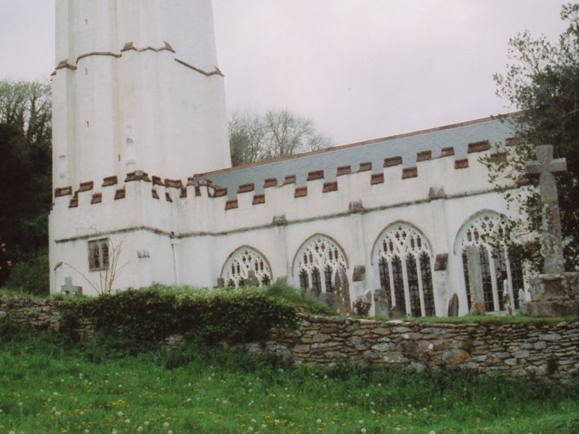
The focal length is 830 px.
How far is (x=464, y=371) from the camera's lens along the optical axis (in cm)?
1272

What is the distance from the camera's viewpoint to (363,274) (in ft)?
83.6

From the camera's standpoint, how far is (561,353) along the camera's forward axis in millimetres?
12377

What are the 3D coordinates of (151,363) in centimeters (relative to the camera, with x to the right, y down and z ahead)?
(-232, 246, 1389)

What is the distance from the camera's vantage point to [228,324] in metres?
14.7

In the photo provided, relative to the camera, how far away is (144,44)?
34231 mm

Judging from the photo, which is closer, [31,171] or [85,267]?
[85,267]

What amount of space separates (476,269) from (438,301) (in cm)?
556

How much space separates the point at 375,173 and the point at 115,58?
14.0 meters

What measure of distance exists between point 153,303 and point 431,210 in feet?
39.9

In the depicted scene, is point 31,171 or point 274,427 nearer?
point 274,427

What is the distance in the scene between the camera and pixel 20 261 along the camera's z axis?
3131cm

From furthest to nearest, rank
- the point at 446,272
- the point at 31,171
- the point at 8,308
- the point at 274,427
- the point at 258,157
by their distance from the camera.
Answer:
the point at 258,157
the point at 31,171
the point at 446,272
the point at 8,308
the point at 274,427

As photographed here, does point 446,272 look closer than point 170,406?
No

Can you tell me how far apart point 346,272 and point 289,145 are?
2471cm

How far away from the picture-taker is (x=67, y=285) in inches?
873

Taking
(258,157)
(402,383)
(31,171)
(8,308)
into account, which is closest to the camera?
(402,383)

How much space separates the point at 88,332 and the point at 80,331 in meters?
0.17

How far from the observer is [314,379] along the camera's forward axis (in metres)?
12.8

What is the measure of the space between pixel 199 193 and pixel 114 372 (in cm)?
1663

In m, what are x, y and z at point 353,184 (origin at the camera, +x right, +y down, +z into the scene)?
(2.04, -1.06, 26.70)

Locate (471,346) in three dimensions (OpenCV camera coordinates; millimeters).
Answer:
(2752, 1961, 12928)

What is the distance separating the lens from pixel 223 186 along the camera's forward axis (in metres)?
30.8
